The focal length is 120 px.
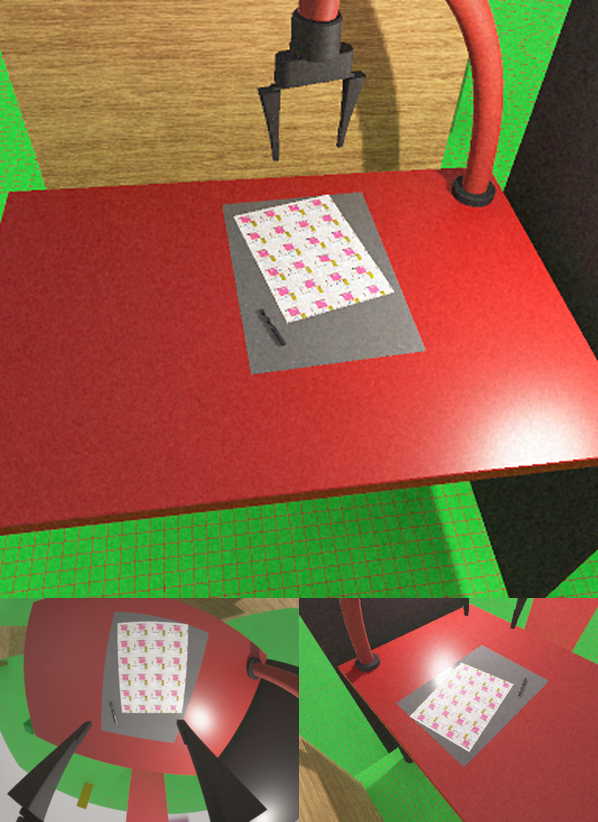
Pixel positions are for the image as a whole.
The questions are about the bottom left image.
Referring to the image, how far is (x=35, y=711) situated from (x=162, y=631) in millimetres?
662

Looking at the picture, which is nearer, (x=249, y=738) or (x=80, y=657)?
(x=80, y=657)

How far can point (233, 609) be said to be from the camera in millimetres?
423

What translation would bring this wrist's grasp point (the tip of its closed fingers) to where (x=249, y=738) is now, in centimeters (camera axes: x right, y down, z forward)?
(48.9, 11.8, 28.4)

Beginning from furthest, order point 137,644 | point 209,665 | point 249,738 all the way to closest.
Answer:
point 249,738, point 209,665, point 137,644

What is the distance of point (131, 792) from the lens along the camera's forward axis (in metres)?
1.290

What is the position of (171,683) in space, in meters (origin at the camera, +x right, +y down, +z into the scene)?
(0.069, -0.084, 0.372)

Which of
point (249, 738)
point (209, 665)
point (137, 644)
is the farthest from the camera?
point (249, 738)

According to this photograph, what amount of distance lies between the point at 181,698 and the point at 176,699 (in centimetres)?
1.6

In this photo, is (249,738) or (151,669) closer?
(151,669)

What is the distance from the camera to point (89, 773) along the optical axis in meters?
2.016

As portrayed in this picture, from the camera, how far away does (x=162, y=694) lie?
0.388 meters

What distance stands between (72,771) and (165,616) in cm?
294.6

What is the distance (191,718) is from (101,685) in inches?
13.23

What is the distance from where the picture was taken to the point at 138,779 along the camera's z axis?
1500 mm

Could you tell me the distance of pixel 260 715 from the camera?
385 millimetres

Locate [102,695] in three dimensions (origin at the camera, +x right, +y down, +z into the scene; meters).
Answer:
(-0.157, -0.050, 0.388)

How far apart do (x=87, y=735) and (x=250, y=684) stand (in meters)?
0.713

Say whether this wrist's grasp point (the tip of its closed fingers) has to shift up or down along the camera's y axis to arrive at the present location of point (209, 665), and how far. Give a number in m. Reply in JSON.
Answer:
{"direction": "up", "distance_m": 0.160}

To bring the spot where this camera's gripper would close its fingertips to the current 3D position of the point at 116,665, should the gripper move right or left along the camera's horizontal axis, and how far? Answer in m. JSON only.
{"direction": "left", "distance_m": 0.082}

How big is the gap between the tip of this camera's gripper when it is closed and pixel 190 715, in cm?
33.4

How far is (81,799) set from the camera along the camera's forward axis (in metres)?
1.780

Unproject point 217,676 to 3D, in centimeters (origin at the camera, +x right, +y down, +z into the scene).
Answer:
(23.5, -11.3, 36.0)

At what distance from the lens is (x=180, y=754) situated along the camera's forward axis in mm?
513

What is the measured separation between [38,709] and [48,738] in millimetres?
176

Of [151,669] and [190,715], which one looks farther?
[190,715]

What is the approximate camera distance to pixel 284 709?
0.259 metres
